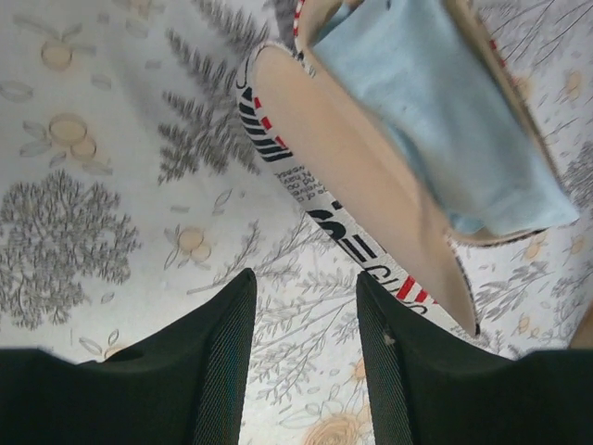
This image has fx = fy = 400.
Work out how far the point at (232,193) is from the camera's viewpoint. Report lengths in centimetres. about 17.0 centimeters
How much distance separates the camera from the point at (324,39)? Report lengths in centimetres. about 15.9 centimeters
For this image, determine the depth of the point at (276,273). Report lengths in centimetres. about 19.1 centimeters
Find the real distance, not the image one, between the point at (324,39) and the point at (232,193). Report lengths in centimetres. about 7.3 centimeters
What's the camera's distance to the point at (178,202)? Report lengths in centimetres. about 16.3 centimeters
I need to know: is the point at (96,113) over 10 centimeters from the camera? yes
